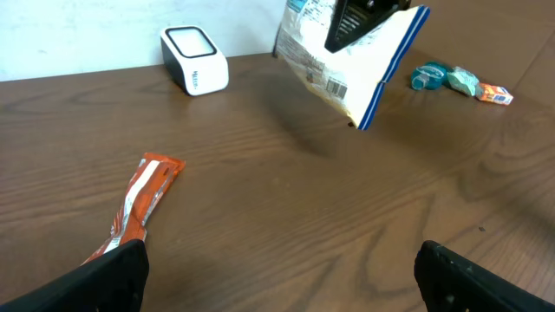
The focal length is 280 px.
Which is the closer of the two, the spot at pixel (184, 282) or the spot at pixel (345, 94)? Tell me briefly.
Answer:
The spot at pixel (184, 282) is in front.
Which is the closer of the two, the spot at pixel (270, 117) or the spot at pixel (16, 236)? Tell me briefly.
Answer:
The spot at pixel (16, 236) is in front.
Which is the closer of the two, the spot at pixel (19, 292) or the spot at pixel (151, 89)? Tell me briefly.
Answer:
The spot at pixel (19, 292) is in front.
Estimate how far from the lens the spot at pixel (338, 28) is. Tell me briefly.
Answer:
The depth is 12.4 inches.
